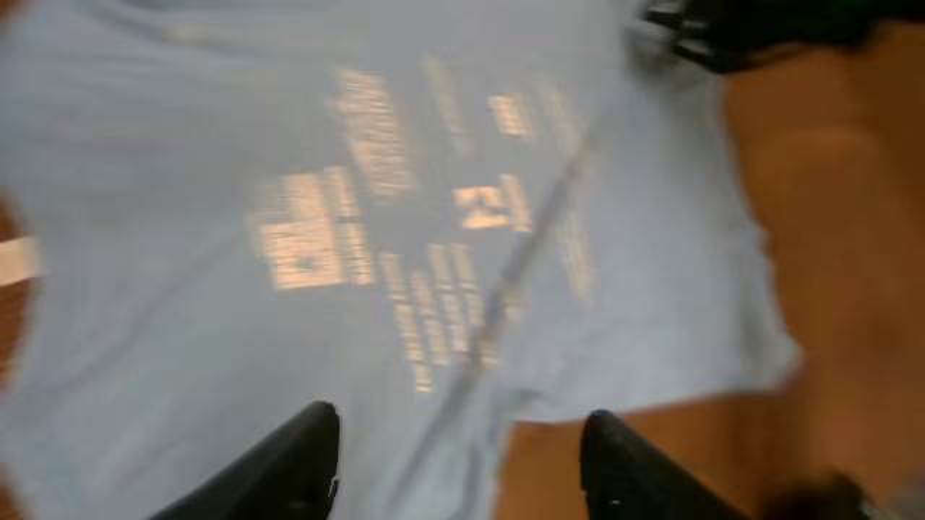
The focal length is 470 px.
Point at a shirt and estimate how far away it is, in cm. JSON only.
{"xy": [289, 332], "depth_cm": 33.3}
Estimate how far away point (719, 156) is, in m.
0.563
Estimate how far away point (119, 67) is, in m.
0.335
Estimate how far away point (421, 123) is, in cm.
41.8
